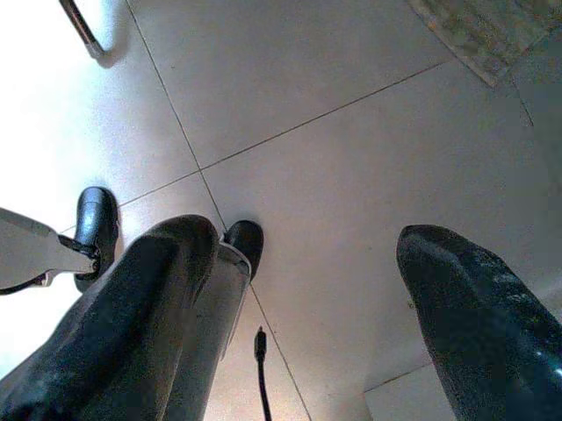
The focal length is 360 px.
<question>Give the depth of the point at (x=325, y=127) relative to the camera.</question>
<answer>Maybe 0.620 metres.</answer>
<question>Please verify whether the lens is less than 0.5 metres from the tiled floor at pixel (x=351, y=157).</question>
<answer>no</answer>
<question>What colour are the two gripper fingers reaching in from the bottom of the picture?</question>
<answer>Black</answer>
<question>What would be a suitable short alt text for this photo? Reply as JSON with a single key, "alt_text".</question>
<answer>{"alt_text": "View down past two dark gripper fingers to a tiled floor where a person is standing"}</answer>
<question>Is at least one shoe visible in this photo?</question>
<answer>Yes, there is.</answer>
<question>Tell which is farther away: the point at (x=347, y=47) or the point at (x=172, y=256).</question>
<answer>I think the point at (x=347, y=47).</answer>
<question>What is the true 3D distance from the tiled floor at pixel (x=351, y=157) to the point at (x=482, y=304)?</question>
<answer>Close to 0.575 metres.</answer>
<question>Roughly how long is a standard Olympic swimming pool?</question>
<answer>An Olympic swimming pool is 50 metres long.</answer>
